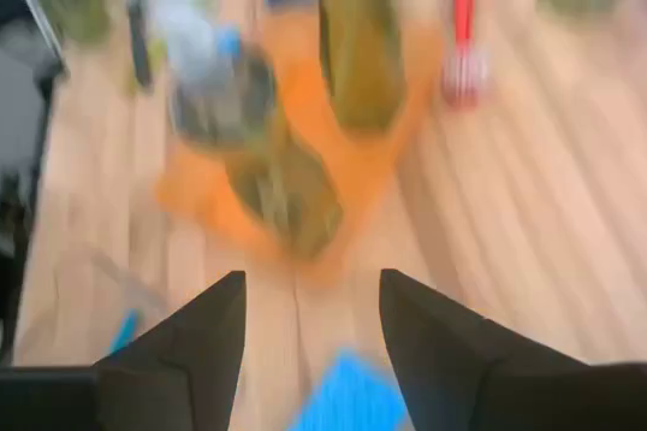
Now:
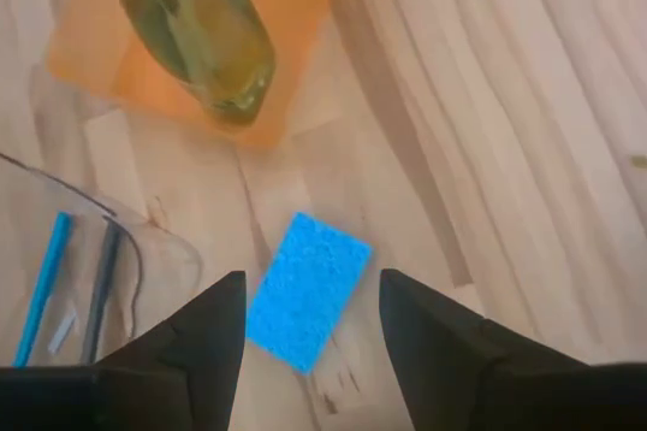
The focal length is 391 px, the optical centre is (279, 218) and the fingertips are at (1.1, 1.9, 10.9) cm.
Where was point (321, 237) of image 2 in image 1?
[363, 373]
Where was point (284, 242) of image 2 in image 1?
[328, 373]
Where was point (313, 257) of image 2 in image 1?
[354, 392]
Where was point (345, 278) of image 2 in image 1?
[382, 422]
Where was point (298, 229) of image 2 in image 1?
[342, 363]
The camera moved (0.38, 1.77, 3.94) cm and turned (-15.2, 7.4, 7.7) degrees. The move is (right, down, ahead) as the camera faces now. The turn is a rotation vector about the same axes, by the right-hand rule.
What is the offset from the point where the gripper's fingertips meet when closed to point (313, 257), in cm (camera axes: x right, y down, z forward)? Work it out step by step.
Match in image 1: (354, 392)
Lens distortion: small, but the shift is too small to rely on once the turn is undone
Depth by eye ≈ 29.0 cm
Right of the camera = (x - centre x) * depth / focal length = (313 - 279) * 29.0 / 391 = 2.5 cm
Down from the camera = (y - centre y) * depth / focal length = (257 - 218) * 29.0 / 391 = 2.9 cm
From the fingertips = (right, down, depth) - fingertips = (2.5, 2.9, 29.0) - (1.1, 1.9, 10.9) = (1.4, 1.0, 18.1) cm
Between the fingers? no
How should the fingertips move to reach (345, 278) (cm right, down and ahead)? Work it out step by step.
Match in image 1: (382, 422)
Lens distortion: small, but the shift is too small to rely on once the turn is undone
Depth by eye ≈ 28.3 cm
Right of the camera = (x - centre x) * depth / focal length = (345 - 279) * 28.3 / 391 = 4.8 cm
Down from the camera = (y - centre y) * depth / focal length = (278 - 218) * 28.3 / 391 = 4.3 cm
From the fingertips = (right, down, depth) - fingertips = (4.8, 4.3, 28.3) - (1.1, 1.9, 10.9) = (3.7, 2.4, 17.4) cm
Between the fingers? no
